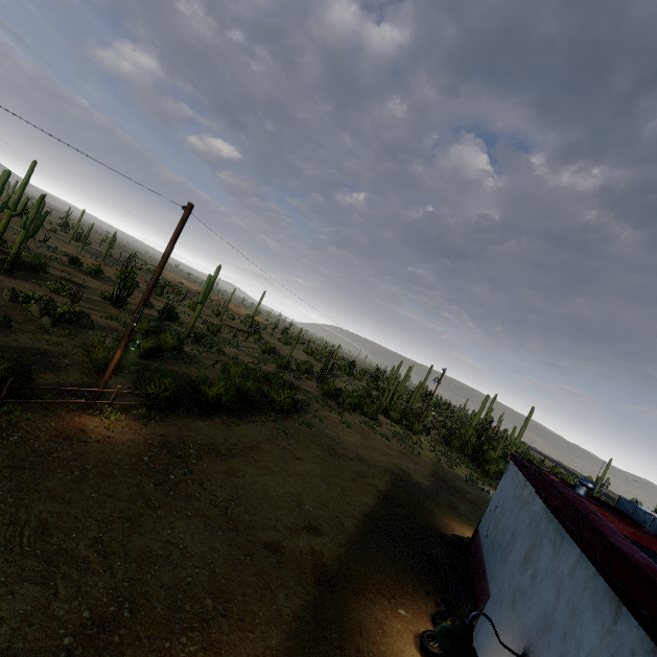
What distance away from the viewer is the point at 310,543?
9258 mm

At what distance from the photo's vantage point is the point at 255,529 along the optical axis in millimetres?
8829

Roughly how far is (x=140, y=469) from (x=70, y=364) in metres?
8.06

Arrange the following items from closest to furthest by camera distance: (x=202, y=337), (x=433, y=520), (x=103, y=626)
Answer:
(x=103, y=626) < (x=433, y=520) < (x=202, y=337)

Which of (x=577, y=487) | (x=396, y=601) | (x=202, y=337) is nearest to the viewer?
(x=396, y=601)

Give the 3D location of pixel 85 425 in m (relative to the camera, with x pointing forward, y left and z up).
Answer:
(10.14, 7.36, -2.96)

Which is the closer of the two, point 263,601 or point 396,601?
point 263,601

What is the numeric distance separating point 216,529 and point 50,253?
6195cm

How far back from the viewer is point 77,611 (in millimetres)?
5127

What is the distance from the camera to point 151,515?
7663 mm

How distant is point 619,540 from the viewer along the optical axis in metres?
2.76

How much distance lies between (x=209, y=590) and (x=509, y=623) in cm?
541

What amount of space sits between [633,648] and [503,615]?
2.36 metres

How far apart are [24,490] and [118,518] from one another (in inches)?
74.5

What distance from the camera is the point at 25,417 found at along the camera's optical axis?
8.85 metres

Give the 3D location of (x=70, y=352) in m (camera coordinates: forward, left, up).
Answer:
(15.51, 11.95, -1.15)

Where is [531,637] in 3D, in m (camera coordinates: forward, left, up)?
(3.17, -1.92, -2.94)

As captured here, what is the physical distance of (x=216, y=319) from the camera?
2696 inches

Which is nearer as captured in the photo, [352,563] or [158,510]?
[158,510]

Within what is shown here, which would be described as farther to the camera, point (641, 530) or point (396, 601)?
point (396, 601)

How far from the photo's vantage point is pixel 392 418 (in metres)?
35.9

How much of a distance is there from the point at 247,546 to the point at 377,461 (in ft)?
43.1

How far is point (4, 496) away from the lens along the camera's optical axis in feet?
21.3
